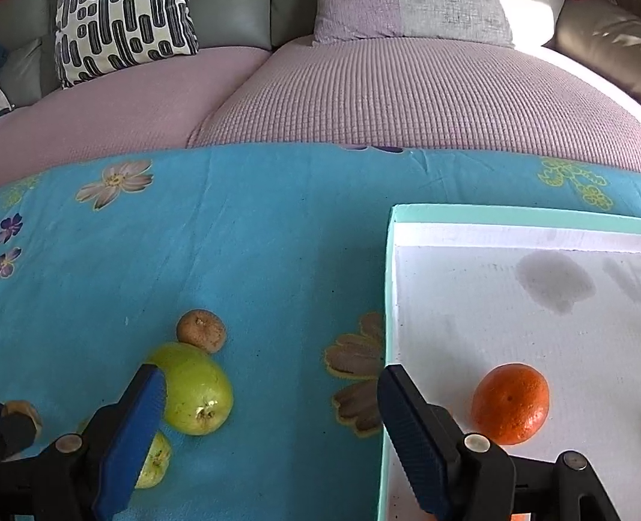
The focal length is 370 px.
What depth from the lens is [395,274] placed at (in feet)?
0.705

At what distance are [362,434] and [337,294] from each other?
8.4 centimetres

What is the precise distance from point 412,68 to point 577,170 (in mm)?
266

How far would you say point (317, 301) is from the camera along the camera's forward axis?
210 millimetres

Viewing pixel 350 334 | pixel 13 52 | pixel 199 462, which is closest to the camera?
pixel 199 462

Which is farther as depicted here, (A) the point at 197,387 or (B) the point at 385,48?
(B) the point at 385,48

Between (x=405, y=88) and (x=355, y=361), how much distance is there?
1.147 feet

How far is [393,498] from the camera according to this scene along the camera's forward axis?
0.131 m

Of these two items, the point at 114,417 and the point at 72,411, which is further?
the point at 72,411

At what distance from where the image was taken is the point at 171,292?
222 mm

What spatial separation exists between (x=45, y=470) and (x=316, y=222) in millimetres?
221

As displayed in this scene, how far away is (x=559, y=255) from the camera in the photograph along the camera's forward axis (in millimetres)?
215

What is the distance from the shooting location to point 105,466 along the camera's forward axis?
0.060 meters

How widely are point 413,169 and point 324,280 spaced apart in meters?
0.131

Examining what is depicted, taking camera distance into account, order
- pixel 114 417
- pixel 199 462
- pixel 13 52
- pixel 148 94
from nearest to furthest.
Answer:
pixel 114 417, pixel 199 462, pixel 148 94, pixel 13 52

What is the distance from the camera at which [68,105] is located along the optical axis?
56.8 cm

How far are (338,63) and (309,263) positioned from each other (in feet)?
1.267

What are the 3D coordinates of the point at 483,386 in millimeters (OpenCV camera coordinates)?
(72, 53, 143)

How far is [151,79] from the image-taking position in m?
0.578

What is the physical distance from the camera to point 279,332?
0.198 metres

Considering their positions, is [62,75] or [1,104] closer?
[62,75]

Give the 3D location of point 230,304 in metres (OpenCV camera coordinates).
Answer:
(-0.053, 0.026, 0.212)

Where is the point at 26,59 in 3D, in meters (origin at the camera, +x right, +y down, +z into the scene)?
(-0.941, -0.697, 0.792)
